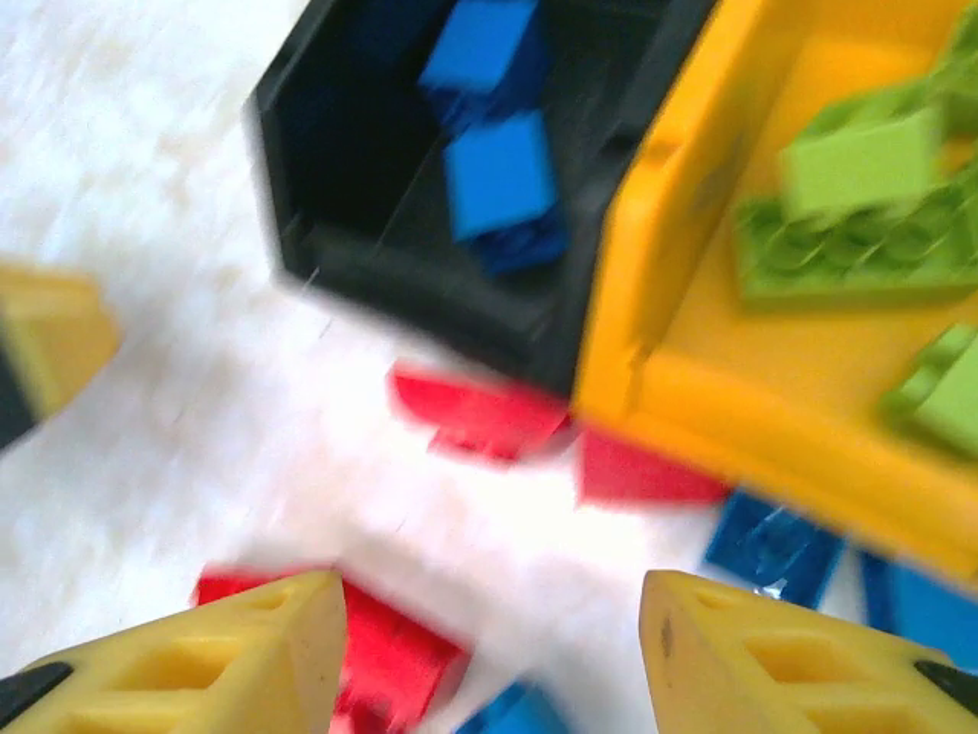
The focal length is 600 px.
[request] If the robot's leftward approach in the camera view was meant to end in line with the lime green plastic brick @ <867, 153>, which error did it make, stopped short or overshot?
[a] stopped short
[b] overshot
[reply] [b] overshot
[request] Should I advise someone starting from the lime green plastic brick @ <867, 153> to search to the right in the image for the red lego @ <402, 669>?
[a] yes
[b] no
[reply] [b] no
